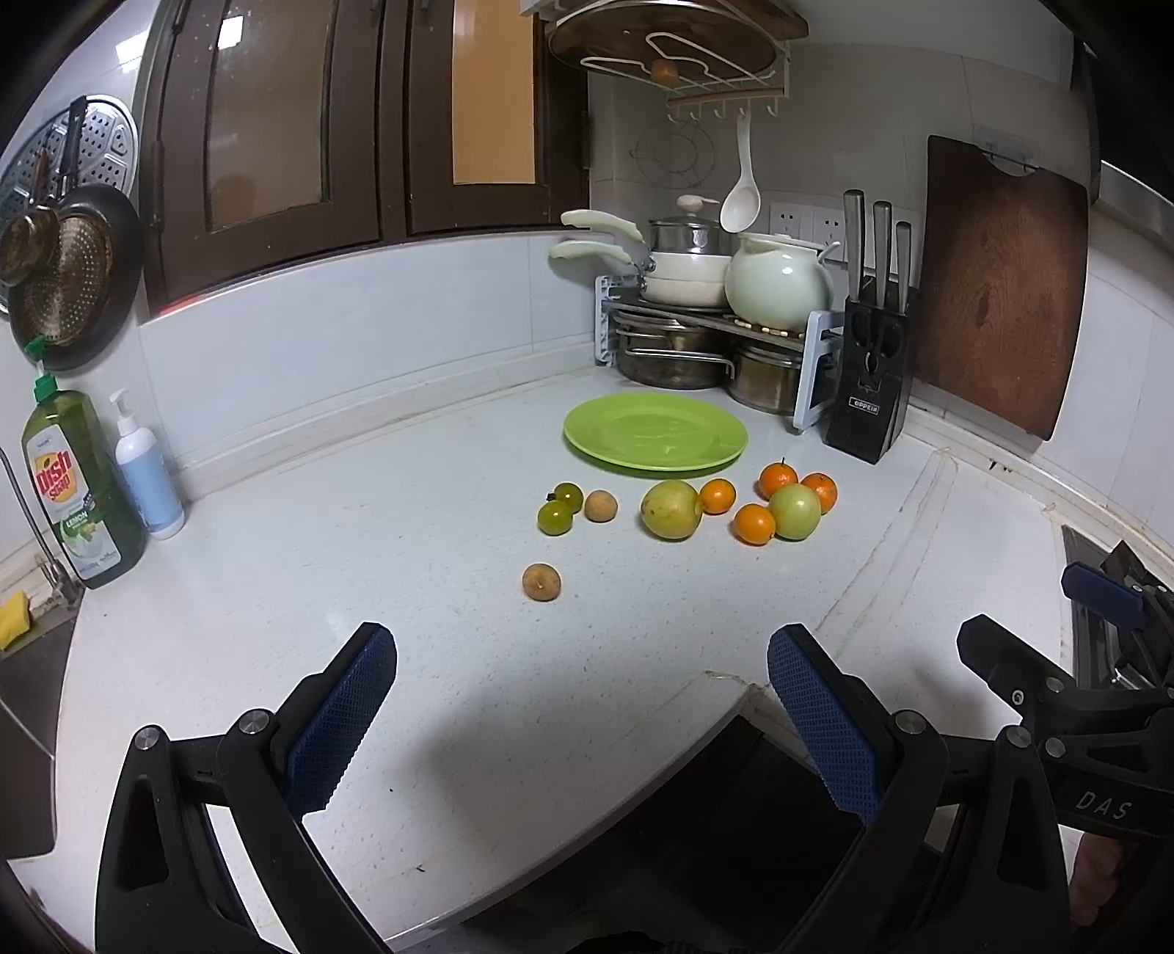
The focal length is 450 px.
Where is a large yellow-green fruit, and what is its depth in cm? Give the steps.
Pixel: (670, 508)
Opposite edges: (640, 510), (701, 510)
Span in pixels = 701 - 640 = 61 px
Actual span ≈ 5.0 cm
Depth = focal length × actual span / span in pixels = 450 × 5.0 / 61 = 36.9 cm
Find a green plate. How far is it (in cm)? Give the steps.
Pixel: (658, 432)
Opposite edges: (564, 423), (746, 440)
Span in pixels = √((746 - 564)² + (440 - 423)²) = 183 px
Actual span ≈ 22.0 cm
Depth = focal length × actual span / span in pixels = 450 × 22.0 / 183 = 54.1 cm
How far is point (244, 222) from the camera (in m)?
0.389
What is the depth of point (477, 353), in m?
0.663
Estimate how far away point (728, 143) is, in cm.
54.8
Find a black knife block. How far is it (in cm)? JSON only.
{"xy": [878, 352], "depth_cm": 42.6}
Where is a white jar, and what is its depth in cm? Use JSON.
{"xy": [776, 279], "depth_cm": 48.7}
